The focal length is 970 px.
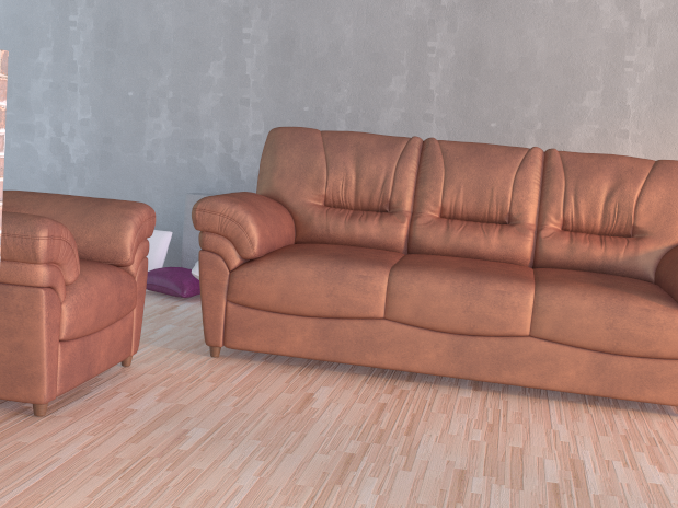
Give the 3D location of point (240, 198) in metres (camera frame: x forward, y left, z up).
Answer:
(4.01, 0.41, 0.23)

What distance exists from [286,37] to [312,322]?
2235mm

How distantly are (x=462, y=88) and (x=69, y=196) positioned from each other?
8.14ft

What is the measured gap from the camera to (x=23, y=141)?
19.2 feet

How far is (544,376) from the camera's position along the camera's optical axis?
3690 mm

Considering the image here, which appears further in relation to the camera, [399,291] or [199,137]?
[199,137]

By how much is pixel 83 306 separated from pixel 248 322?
2.97 ft

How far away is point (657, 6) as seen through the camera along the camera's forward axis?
5123 mm

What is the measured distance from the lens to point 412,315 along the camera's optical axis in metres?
3.74

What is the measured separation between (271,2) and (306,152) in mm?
1363

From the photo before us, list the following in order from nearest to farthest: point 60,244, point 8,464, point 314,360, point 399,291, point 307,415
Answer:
point 8,464, point 60,244, point 307,415, point 399,291, point 314,360

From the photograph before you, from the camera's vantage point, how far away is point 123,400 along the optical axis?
3.24 metres

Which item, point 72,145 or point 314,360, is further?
point 72,145

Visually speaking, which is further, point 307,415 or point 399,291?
point 399,291

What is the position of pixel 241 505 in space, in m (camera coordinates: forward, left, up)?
(2.43, 0.25, -0.63)

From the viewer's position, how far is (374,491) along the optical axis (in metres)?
2.61

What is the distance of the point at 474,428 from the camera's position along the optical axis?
10.7 ft

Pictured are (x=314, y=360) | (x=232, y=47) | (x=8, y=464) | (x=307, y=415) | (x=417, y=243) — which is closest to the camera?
(x=8, y=464)

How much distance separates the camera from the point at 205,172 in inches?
223

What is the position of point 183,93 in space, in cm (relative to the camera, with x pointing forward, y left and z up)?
(563, 90, 93)

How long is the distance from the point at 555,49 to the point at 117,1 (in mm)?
2502

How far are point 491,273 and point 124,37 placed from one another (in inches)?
115

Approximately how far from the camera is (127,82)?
568cm
